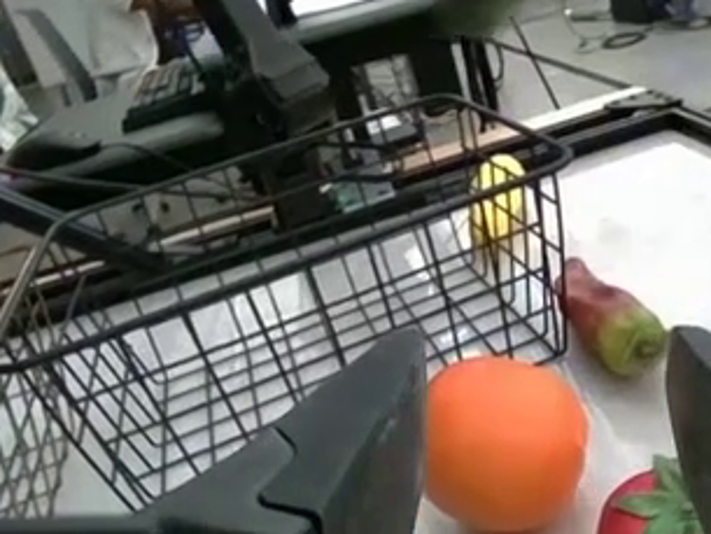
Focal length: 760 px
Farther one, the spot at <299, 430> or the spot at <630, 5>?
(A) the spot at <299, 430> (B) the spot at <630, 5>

B

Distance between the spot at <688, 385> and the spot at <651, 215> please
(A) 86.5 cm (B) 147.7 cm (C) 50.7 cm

C

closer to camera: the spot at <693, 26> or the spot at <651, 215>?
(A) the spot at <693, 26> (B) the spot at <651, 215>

B

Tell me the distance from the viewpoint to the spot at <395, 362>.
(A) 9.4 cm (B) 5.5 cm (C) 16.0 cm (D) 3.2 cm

A

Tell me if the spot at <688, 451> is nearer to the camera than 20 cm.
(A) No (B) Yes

B

